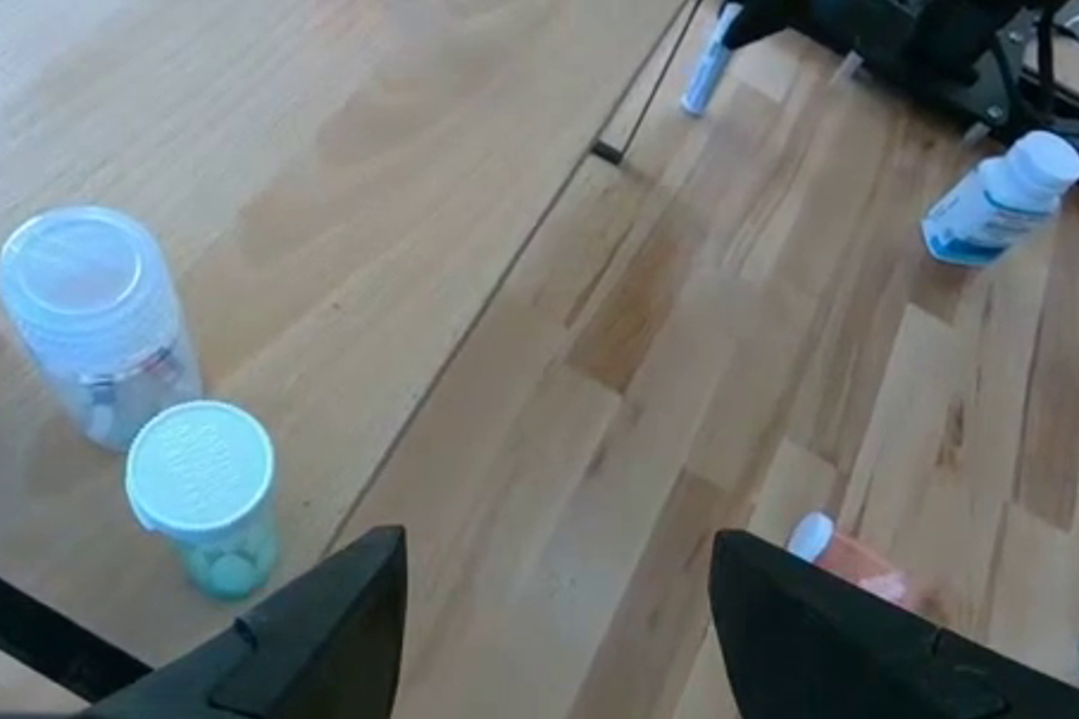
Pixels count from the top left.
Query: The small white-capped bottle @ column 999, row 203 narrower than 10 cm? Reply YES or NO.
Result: YES
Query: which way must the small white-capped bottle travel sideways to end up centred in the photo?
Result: left
